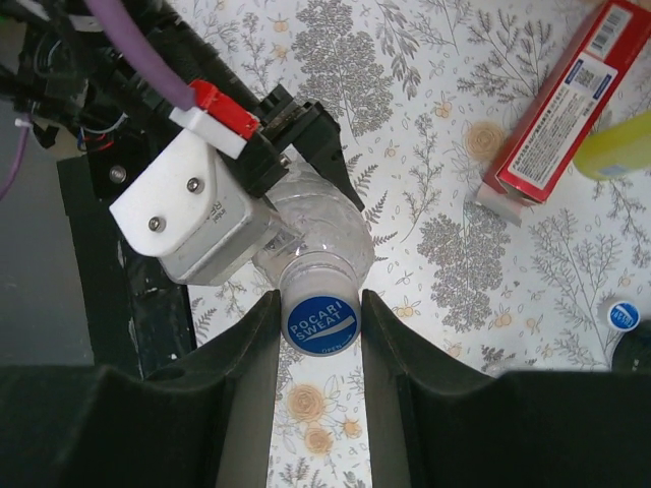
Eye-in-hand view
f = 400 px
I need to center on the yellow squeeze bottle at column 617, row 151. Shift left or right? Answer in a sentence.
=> Relative to the end effector, the yellow squeeze bottle at column 617, row 151 falls on the right.
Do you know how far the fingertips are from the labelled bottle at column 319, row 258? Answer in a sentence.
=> The labelled bottle at column 319, row 258 lies roughly 1.6 centimetres from the fingertips.
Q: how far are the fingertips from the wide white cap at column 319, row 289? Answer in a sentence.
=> The distance from the fingertips to the wide white cap at column 319, row 289 is 1.3 centimetres.
